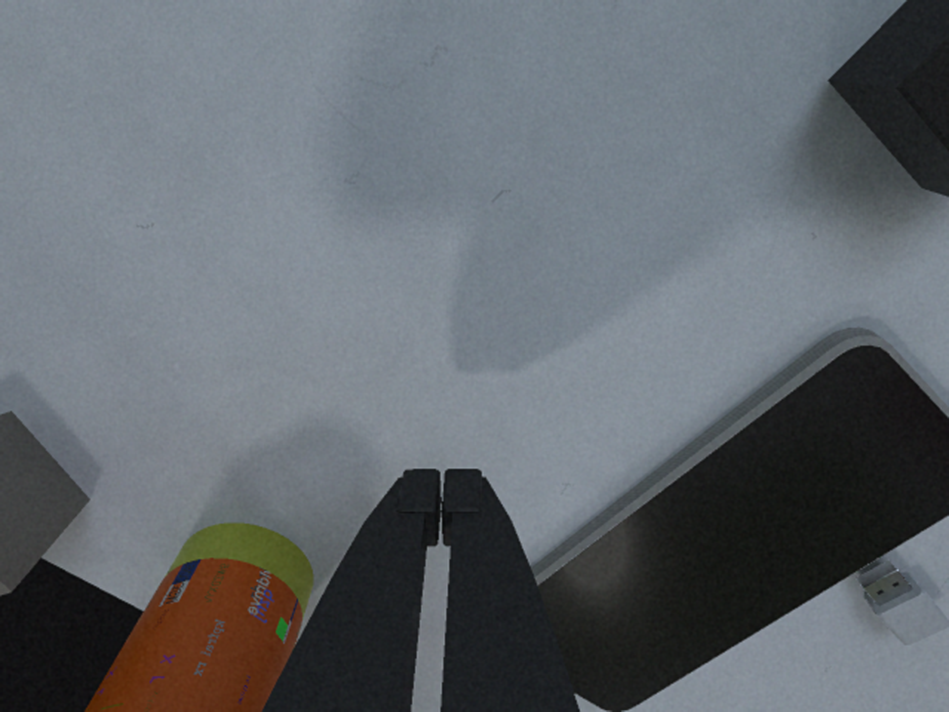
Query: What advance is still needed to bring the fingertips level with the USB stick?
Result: Roughly 1.2 inches ahead of the tips.
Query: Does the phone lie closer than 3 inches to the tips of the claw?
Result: nope
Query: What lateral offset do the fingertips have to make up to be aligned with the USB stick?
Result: 5.8 inches right, approximately.
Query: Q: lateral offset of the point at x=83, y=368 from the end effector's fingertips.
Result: 4.0 inches left or so.
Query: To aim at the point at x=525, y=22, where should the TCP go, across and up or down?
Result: Shift it 0.7 inches right and 3.7 inches up.
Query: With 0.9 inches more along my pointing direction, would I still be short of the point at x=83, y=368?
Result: yep
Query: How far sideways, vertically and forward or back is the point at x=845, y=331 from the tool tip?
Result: Travel 4.1 inches right, 0.9 inches up and 1.3 inches forward.
